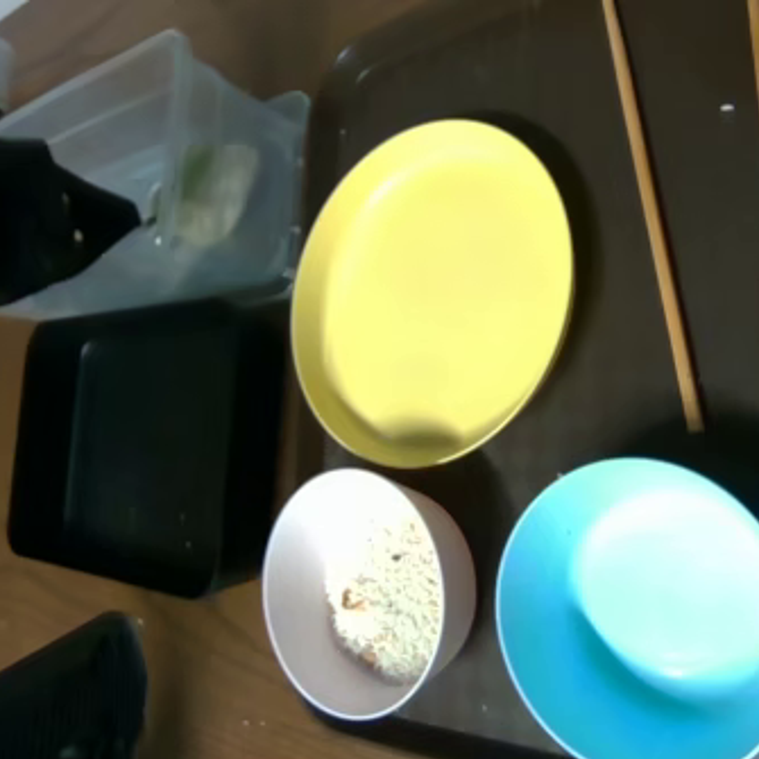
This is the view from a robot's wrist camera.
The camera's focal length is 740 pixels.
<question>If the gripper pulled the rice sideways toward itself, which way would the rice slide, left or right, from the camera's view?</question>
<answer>right</answer>
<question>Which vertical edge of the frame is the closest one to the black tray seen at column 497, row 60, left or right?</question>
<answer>right</answer>
